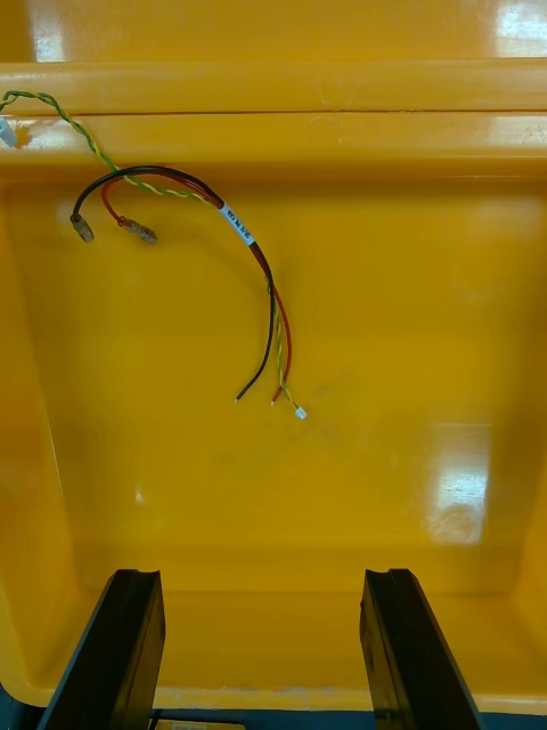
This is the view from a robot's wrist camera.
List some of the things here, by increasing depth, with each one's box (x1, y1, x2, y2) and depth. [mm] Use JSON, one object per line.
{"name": "yellow plastic bin", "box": [0, 0, 547, 714], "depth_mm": 158}
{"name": "wire harness", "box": [0, 90, 307, 420], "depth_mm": 178}

